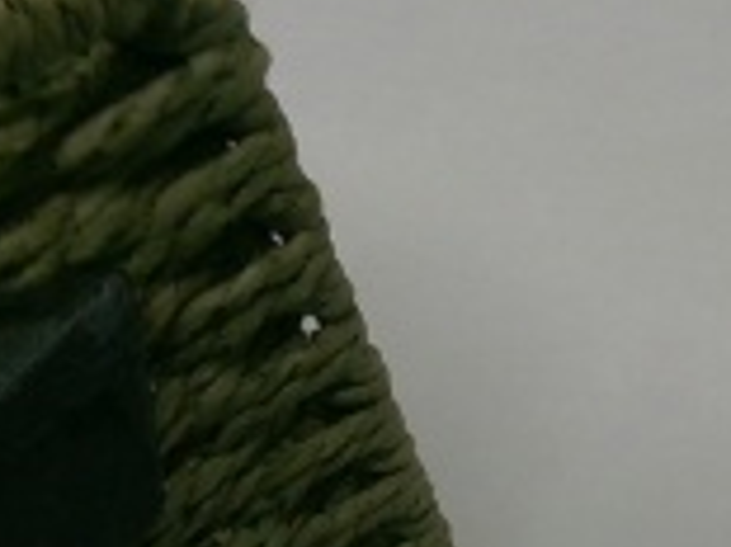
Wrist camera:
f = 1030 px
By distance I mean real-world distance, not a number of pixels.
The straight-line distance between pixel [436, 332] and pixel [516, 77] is 11.5 cm.
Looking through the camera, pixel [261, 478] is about 11.7 cm away.
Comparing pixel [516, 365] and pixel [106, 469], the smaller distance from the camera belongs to pixel [106, 469].
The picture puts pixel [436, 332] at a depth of 22.7 cm.
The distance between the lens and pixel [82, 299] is 8.6 cm.
